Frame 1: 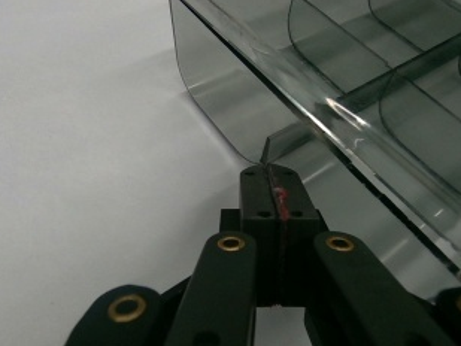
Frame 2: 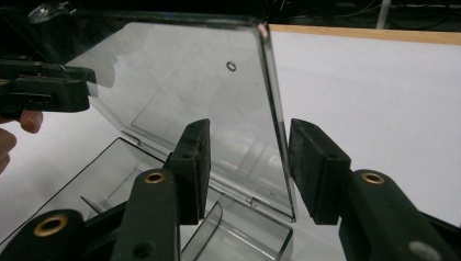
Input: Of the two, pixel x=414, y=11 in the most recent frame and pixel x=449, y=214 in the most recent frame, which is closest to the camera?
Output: pixel x=449, y=214 in the most recent frame
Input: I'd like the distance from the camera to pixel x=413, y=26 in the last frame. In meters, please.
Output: about 1.36 m
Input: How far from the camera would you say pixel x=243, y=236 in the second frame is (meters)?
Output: about 0.19 m
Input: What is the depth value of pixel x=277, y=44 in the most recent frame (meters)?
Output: about 0.37 m
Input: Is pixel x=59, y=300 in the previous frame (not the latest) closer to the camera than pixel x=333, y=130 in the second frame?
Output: yes
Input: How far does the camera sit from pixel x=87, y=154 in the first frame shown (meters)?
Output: about 0.13 m
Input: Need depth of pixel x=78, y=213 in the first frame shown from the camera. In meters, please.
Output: about 0.12 m
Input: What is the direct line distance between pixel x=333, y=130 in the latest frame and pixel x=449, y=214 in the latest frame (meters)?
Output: about 0.10 m
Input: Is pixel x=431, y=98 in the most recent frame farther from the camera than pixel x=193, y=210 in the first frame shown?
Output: yes
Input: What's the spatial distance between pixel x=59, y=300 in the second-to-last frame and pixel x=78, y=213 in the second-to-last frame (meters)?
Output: about 0.03 m
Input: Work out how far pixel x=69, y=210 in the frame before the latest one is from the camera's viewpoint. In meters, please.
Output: about 0.12 m
